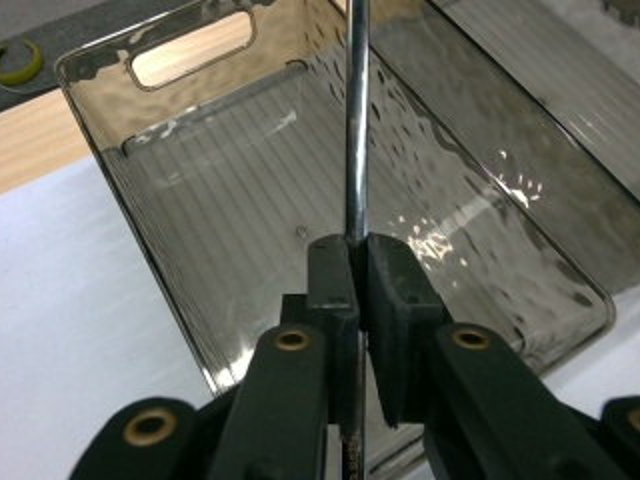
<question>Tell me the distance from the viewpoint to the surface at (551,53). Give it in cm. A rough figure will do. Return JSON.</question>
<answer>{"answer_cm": 33}</answer>
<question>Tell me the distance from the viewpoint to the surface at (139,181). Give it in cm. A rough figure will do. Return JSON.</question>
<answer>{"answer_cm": 29}</answer>
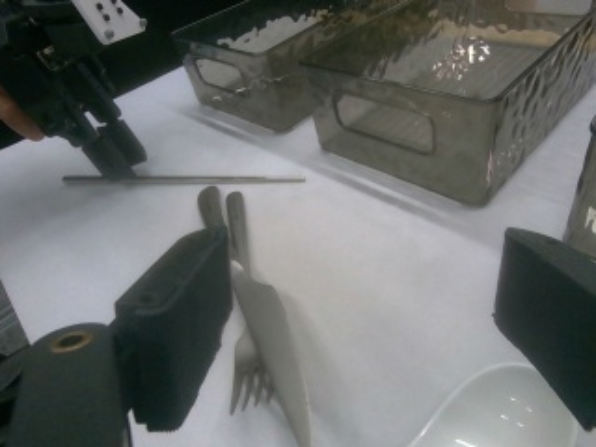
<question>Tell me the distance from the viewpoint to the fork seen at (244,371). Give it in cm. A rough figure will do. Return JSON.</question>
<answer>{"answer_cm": 20}</answer>
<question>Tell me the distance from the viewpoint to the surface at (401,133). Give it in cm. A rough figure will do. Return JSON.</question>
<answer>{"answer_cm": 27}</answer>
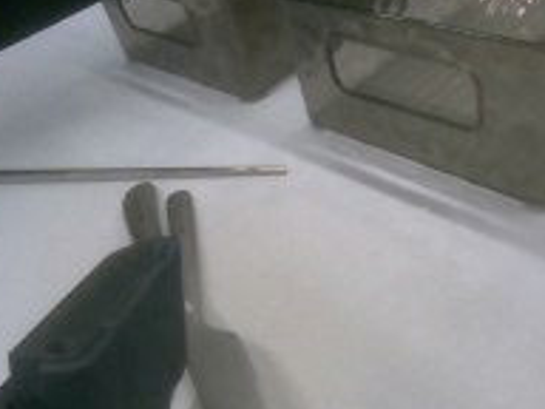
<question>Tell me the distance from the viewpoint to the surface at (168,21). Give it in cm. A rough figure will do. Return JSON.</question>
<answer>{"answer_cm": 40}</answer>
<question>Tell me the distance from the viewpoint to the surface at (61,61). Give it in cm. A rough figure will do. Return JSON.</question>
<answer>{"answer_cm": 50}</answer>
